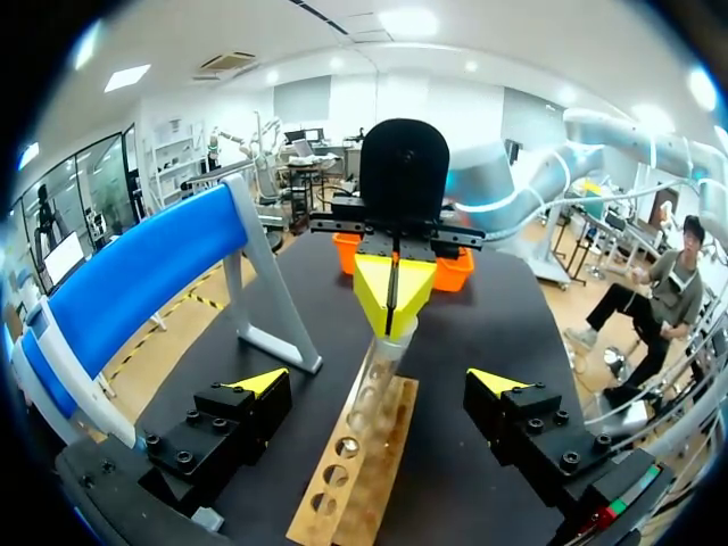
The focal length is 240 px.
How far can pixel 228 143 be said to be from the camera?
3.76 meters

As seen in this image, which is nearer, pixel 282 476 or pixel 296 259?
pixel 282 476

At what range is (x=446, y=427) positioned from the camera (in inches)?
10.57

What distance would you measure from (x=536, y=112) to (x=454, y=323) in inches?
221.81

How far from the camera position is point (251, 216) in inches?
8.65

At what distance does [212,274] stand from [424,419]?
2223 mm

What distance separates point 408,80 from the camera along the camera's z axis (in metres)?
3.59

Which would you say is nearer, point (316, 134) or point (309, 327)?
point (309, 327)

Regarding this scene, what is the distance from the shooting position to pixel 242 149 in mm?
2050

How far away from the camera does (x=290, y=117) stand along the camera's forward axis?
4615 millimetres

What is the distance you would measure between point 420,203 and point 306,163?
2.19m

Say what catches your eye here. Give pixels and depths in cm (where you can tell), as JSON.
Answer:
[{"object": "tube", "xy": [375, 369]}, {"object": "rack", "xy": [347, 484], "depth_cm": 15.0}]

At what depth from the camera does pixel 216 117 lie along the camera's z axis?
3.20 meters

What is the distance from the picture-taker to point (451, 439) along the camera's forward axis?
253mm

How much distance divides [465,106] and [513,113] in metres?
1.05

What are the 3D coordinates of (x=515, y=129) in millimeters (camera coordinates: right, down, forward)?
(2920, -3251, 3627)

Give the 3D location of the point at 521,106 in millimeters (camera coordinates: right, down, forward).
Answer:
(3016, -3698, 3270)

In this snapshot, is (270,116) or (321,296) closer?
(321,296)
